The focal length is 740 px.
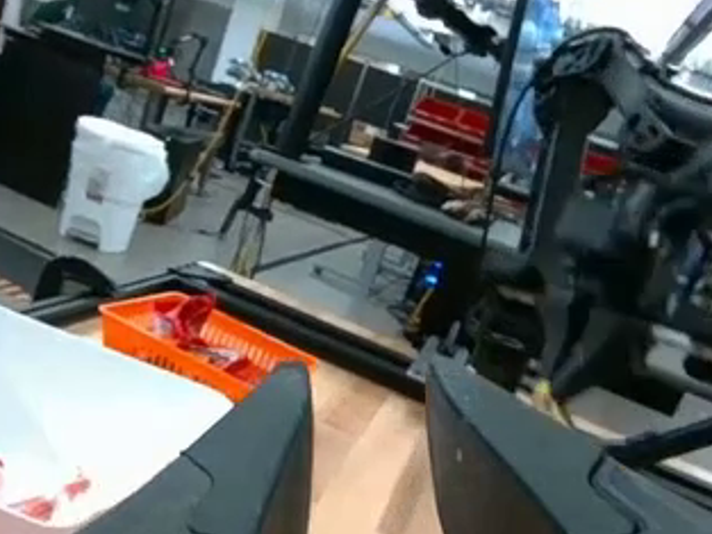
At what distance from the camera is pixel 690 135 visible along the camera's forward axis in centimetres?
55.5

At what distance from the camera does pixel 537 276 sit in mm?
546

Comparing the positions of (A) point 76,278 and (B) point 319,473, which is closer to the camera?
(B) point 319,473

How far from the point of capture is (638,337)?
49.2 centimetres

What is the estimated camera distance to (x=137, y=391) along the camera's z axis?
16.71 inches

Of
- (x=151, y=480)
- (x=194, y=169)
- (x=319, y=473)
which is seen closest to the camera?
(x=151, y=480)

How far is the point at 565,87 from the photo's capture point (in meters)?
0.768

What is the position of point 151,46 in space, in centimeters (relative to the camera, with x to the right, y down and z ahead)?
(-130.8, -140.6, 460.4)

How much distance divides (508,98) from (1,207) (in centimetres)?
359.4

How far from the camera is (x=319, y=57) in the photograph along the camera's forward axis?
1208 millimetres

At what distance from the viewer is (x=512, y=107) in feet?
3.555

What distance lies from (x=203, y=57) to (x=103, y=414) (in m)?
5.168

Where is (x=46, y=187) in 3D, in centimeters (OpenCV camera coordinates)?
(-182.3, -46.9, 421.4)

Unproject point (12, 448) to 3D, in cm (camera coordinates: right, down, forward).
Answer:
(-20.1, 10.7, 41.7)

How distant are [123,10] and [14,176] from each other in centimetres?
120.6

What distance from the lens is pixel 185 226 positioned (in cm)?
461.1

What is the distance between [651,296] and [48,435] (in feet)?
1.261

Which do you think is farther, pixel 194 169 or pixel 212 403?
pixel 194 169

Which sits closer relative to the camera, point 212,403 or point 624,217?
point 212,403

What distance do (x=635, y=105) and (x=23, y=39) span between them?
431.0 centimetres

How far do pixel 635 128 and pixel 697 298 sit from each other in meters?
0.180

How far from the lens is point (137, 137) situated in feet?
12.281

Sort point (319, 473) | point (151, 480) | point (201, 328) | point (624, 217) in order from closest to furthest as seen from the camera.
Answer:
point (151, 480), point (624, 217), point (319, 473), point (201, 328)
